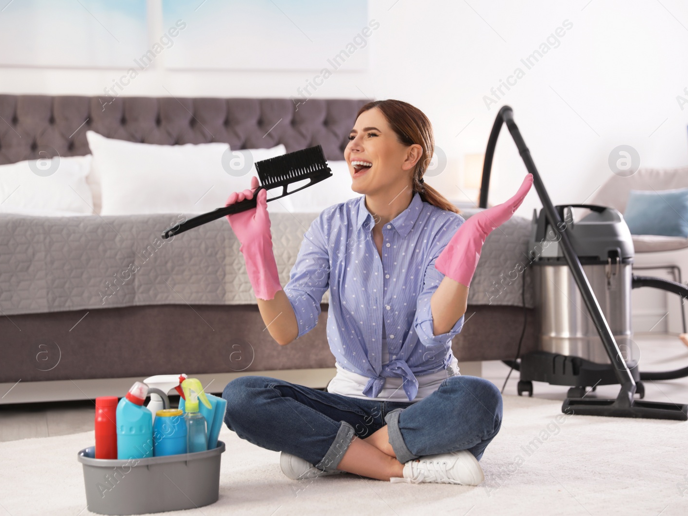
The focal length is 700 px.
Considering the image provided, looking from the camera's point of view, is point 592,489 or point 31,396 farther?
point 31,396

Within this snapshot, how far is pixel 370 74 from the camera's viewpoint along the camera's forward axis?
4116mm

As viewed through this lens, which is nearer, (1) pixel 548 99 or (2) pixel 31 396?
(2) pixel 31 396

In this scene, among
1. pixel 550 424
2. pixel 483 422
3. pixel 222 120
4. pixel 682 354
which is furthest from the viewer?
pixel 222 120

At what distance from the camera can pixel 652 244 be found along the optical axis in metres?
3.71

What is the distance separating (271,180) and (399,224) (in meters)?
0.29

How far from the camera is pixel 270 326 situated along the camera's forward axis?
1.33m

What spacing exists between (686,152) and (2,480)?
4.51 meters

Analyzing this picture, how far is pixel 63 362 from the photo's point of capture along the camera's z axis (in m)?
2.07

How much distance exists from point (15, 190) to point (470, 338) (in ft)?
6.82

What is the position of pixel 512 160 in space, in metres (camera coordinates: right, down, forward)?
(1.04, -0.61, 4.33)

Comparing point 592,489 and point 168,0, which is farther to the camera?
point 168,0

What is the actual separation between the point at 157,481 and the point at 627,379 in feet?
4.62

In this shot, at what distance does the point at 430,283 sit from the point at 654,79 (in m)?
3.91

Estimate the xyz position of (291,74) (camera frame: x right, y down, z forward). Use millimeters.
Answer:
(-299, -1047, 3977)

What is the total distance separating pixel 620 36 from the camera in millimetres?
4489

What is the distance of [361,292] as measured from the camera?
4.71 ft

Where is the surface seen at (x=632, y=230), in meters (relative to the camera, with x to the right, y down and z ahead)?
(1.65, -0.16, 4.00)

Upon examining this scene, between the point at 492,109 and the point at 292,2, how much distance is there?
136cm

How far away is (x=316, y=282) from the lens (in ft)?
4.82

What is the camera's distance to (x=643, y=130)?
4.57 metres

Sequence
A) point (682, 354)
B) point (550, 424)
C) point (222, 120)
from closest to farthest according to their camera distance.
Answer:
point (550, 424) < point (682, 354) < point (222, 120)

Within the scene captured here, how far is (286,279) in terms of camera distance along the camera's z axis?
2.20m
